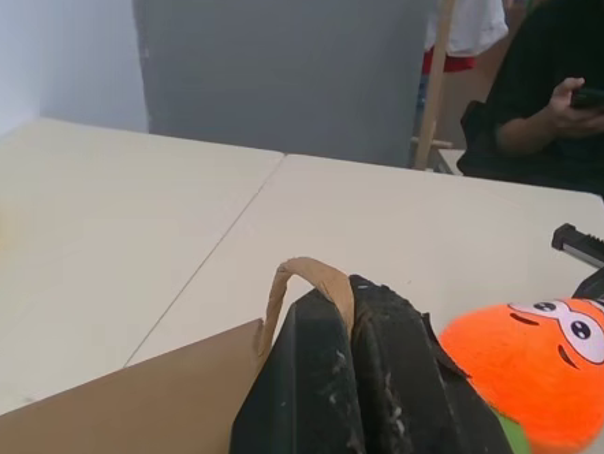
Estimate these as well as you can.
What depth does the camera see the surface at (x=565, y=404) at in mm? Number only. -> 180
I wonder if the surface at (x=196, y=281) is further away from the camera than the surface at (x=271, y=201). Write 1 for yes and 0 for no. -> 0
Estimate the camera's range to the surface at (x=601, y=298). Give it in mm. Number only. -> 222
Pick the farther one: the surface at (x=29, y=130) or the surface at (x=264, y=190). -> surface at (x=29, y=130)
Quick check: how far is the surface at (x=29, y=130) from the surface at (x=264, y=190) in mm? Number only. -> 382
Compute the depth of the surface at (x=295, y=320) in camera coordinates. Give it in mm. Number only. -> 75
